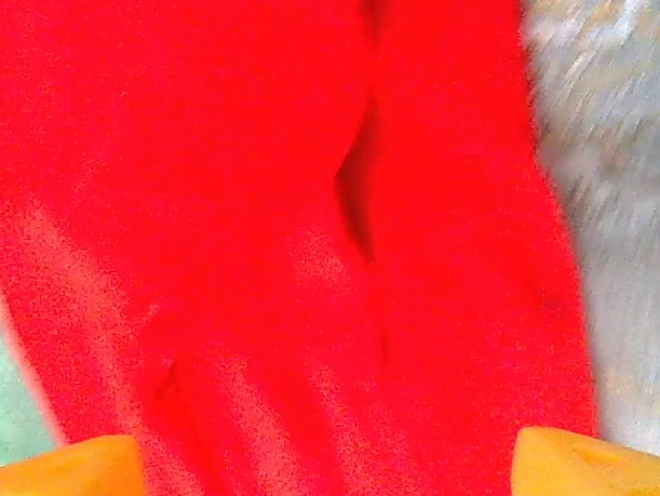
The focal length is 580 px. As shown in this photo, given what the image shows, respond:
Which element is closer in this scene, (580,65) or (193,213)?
(580,65)

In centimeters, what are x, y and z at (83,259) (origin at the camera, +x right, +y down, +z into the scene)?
(-9.1, 0.4, 21.1)

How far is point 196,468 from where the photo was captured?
223mm

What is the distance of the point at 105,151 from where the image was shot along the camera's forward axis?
18.9cm

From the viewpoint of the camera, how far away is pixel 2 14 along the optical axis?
200 mm

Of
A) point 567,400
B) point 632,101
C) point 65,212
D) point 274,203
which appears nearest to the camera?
point 632,101

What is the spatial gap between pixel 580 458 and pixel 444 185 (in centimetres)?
6.4

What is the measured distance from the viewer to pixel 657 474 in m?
0.074

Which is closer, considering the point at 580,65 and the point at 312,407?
the point at 580,65

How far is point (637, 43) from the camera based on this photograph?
0.334 feet

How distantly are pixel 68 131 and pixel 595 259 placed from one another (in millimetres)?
171

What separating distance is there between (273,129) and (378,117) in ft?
0.102

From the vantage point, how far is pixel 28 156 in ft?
0.702

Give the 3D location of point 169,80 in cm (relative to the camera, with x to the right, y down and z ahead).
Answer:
(-4.6, -4.8, 16.4)

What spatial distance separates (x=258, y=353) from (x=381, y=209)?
6.7cm

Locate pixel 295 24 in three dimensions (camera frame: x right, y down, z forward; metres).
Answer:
(-0.008, -0.053, 0.136)

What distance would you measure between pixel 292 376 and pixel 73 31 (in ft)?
0.426

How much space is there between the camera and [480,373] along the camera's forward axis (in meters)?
0.138

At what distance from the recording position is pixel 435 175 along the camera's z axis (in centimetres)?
12.8

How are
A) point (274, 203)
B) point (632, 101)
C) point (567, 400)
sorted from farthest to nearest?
point (274, 203) → point (567, 400) → point (632, 101)

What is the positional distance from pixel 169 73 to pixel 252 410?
4.27 inches

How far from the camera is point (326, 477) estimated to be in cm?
18.2

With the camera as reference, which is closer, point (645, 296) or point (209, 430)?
point (645, 296)
